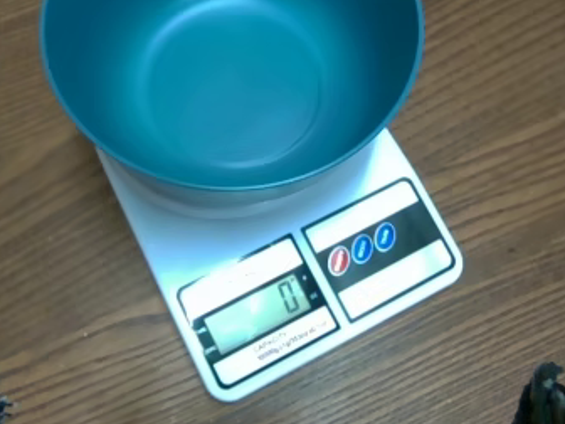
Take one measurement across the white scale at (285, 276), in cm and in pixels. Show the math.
Physical span ≈ 15.2 cm
Edge pixels: (157, 282), (406, 158)
Span in the image = √((406 - 157)² + (282 - 158)²) = 278 px
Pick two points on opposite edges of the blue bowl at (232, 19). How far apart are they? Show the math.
Physical span ≈ 16.3 cm
Edge pixels: (42, 48), (421, 48)
Span in the image = 421 - 42 = 379 px
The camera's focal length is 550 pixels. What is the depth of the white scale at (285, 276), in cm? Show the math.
Depth = focal length · physical span / span in the image = 550 · 15.2 / 278 = 30.1 cm
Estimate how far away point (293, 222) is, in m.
0.293
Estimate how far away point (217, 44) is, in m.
0.306
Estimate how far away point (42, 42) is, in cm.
23.0
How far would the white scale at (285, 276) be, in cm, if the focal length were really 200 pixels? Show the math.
Depth = focal length · physical span / span in the image = 200 · 15.2 / 278 = 10.9 cm
